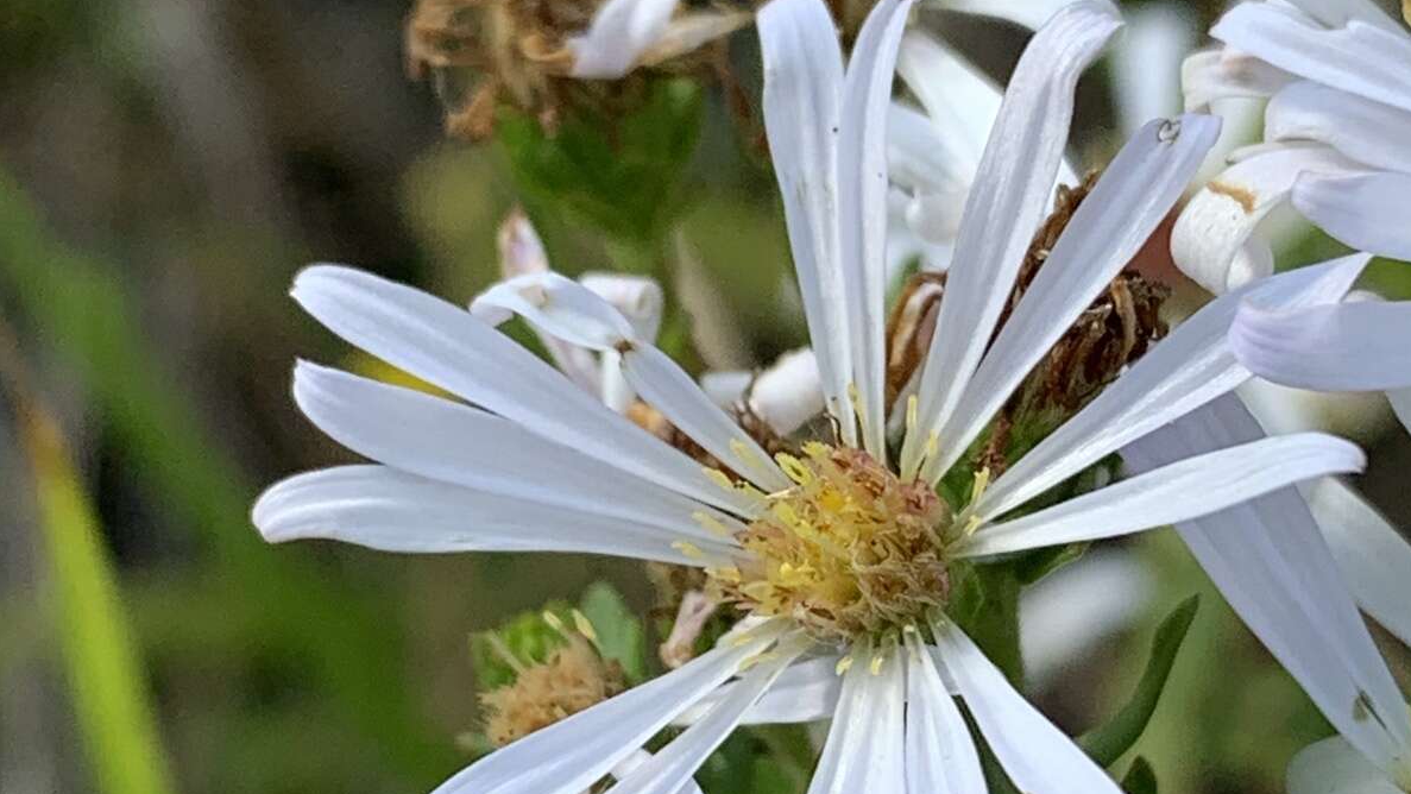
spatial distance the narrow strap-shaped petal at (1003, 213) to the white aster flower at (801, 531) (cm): 1.2
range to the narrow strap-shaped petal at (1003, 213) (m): 0.110
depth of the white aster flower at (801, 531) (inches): 4.5
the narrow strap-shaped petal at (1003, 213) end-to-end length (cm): 1.5
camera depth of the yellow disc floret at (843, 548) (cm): 11.2
